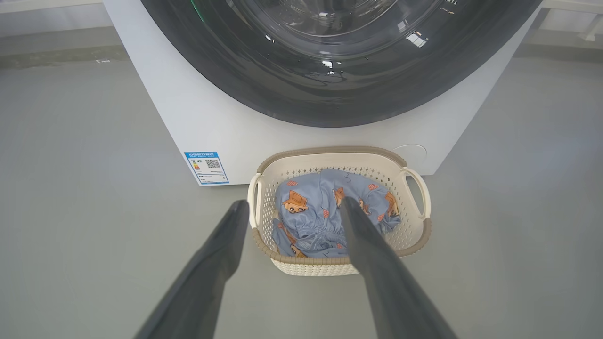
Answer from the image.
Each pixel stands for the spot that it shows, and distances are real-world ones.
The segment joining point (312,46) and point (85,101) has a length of 86.3 centimeters.
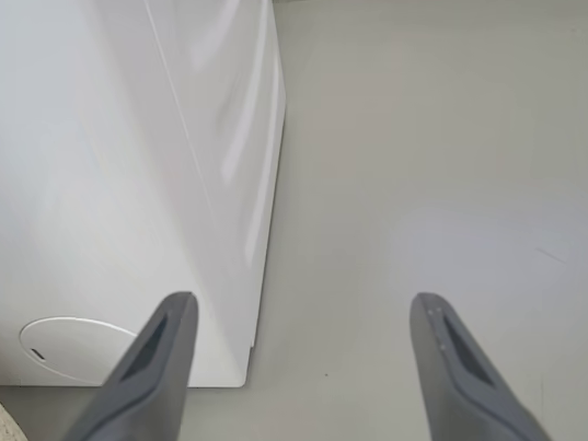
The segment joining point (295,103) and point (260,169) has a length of 24.7 centimeters.
